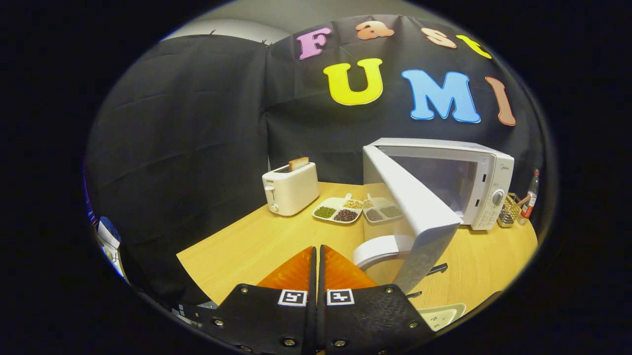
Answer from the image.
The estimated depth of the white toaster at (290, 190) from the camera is 19.7 in.
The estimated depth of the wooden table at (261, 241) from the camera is 16.2 in.
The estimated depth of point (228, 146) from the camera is 28.2 in.
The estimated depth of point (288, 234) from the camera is 17.5 in.
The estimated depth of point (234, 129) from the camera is 28.5 in.
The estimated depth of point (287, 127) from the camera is 33.7 in.
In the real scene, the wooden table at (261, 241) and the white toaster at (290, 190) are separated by 8.0 in, point to point.
